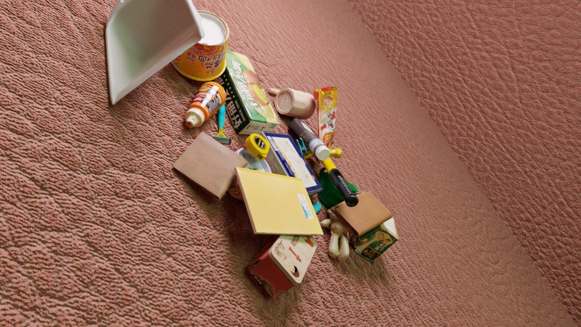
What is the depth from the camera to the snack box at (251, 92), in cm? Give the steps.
Opposite edges: (227, 49), (267, 131)
True size across the line of sight ≈ 23.7 cm
Apparent size = √((267 − 227)² + (131 − 49)²) = 91 px
Focal length ≈ 420 px
Distance from the camera = focal length × true size ÷ apparent size = 420 × 23.7 ÷ 91 = 109.4 cm
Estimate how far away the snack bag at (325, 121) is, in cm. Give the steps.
Opposite edges: (327, 86), (327, 147)
True size across the line of sight ≈ 18.6 cm
Apparent size = 147 − 86 = 61 px
Distance from the camera = focal length × true size ÷ apparent size = 420 × 18.6 ÷ 61 = 128.1 cm
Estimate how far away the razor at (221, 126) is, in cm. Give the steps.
Opposite edges: (222, 105), (229, 144)
True size across the line of sight ≈ 9.4 cm
Apparent size = √((229 − 222)² + (144 − 105)²) = 40 px
Distance from the camera = focal length × true size ÷ apparent size = 420 × 9.4 ÷ 40 = 98.7 cm
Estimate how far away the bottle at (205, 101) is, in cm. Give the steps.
Opposite edges: (216, 82), (189, 128)
True size across the line of sight ≈ 12.0 cm
Apparent size = √((216 − 189)² + (128 − 82)²) = 53 px
Distance from the camera = focal length × true size ÷ apparent size = 420 × 12.0 ÷ 53 = 95.1 cm
